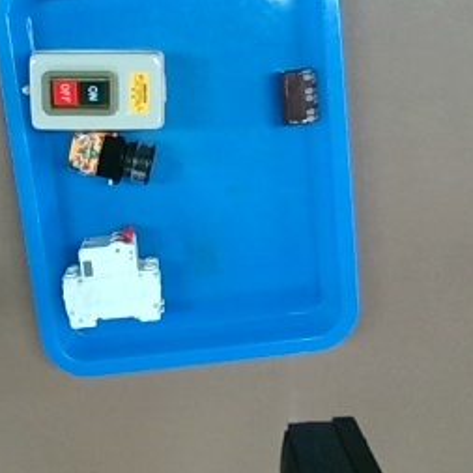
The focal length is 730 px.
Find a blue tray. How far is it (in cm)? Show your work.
Position in the image: (245, 219)
Edges: (15, 177), (346, 139)
Size in pixels = √((346 − 15)² + (177 − 139)²) = 333 px
True size ≈ 26.2 cm
Distance = focal length × true size ÷ size in pixels = 730 × 26.2 ÷ 333 = 57.4 cm
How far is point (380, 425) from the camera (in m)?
0.653
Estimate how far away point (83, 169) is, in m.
0.571
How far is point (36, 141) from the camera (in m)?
0.572
